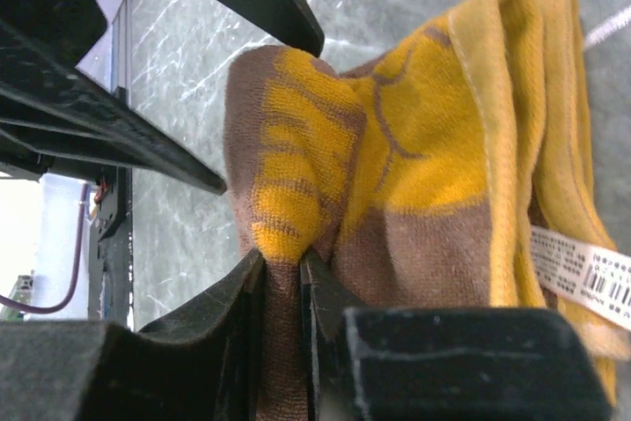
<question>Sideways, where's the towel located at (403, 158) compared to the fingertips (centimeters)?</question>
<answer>right 4 cm</answer>
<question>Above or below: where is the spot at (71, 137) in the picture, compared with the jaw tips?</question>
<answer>above</answer>
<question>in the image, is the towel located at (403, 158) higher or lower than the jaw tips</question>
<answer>higher</answer>
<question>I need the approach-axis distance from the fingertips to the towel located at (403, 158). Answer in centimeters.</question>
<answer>2 cm</answer>
